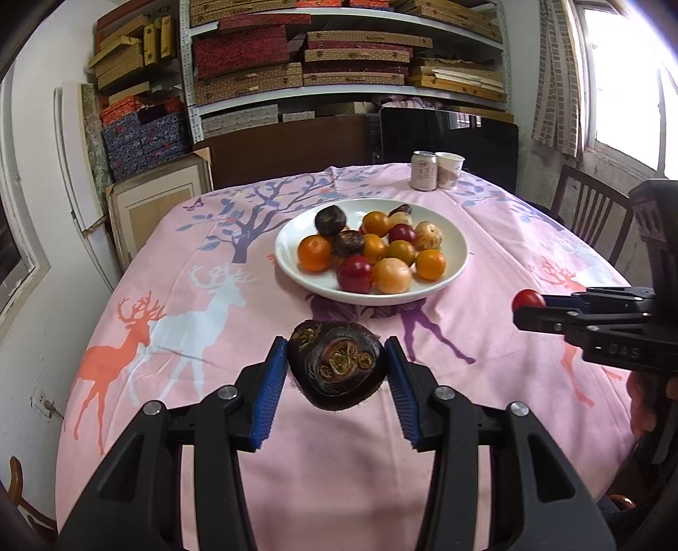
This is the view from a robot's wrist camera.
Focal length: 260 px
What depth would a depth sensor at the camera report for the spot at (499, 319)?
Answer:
The depth is 24.7 cm.
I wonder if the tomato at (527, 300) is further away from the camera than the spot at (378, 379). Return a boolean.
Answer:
true
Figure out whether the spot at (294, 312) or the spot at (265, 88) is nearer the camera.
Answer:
It's the spot at (294, 312).
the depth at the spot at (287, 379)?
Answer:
Looks like 21.3 cm.
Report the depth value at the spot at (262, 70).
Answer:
Close to 89.5 cm.
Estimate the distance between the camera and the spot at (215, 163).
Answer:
Its depth is about 109.7 cm.
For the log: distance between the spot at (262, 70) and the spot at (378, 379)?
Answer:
Estimated: 133.8 cm.
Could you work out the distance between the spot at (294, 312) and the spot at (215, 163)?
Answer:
115.3 cm or so.
